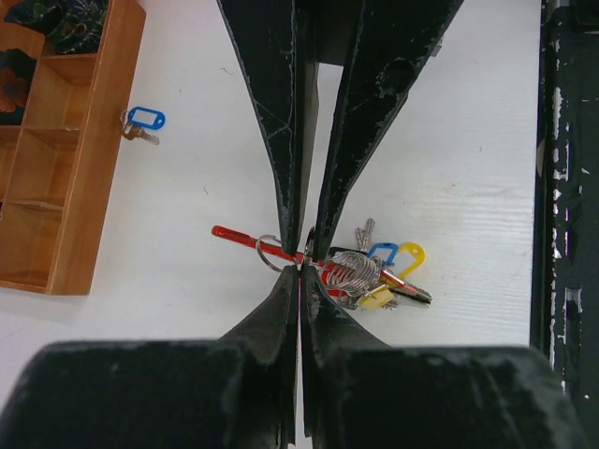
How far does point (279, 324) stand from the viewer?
86 mm

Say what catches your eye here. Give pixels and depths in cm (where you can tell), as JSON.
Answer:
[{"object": "tray", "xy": [94, 168], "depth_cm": 38.4}, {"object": "red strap", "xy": [237, 235]}, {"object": "loose key", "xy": [143, 122], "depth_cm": 41.1}, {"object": "keyring", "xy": [270, 251]}]

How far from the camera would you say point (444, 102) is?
33.5cm

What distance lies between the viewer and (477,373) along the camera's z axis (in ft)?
0.10

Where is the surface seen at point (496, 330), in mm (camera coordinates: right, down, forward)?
(154, 86, 292)

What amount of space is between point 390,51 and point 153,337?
1.198 feet

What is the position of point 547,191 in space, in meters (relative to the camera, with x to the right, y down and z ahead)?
(0.202, -0.027, 0.300)

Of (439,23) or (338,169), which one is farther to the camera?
(338,169)

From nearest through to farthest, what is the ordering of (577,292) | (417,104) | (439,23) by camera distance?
(439,23), (577,292), (417,104)

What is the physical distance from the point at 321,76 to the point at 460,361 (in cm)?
37.4

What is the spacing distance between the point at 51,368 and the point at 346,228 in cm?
31.0

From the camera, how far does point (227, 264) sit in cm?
35.9

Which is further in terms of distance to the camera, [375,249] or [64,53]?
[64,53]

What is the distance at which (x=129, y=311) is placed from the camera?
378 millimetres

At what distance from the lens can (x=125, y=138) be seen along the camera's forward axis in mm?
417

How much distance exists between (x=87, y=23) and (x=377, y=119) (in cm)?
43.6

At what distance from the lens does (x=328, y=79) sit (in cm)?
36.7

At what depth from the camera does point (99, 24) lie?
15.53 inches
